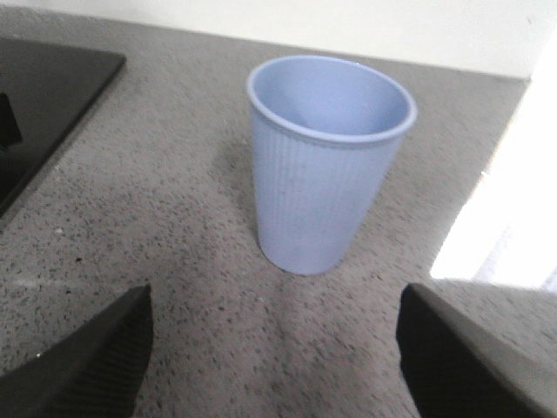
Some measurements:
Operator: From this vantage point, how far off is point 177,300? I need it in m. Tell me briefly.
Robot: From the lens, point 177,300 is about 0.236 m away.
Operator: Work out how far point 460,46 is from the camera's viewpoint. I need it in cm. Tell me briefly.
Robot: From the lens, point 460,46 is about 50.5 cm away.
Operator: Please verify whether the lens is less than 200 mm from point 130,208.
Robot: Nope
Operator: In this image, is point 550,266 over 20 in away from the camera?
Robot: Nope
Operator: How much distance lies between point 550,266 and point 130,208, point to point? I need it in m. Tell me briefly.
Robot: Point 550,266 and point 130,208 are 0.286 m apart.
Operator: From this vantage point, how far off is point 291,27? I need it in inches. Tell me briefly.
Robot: Point 291,27 has a depth from the camera of 20.0 in.
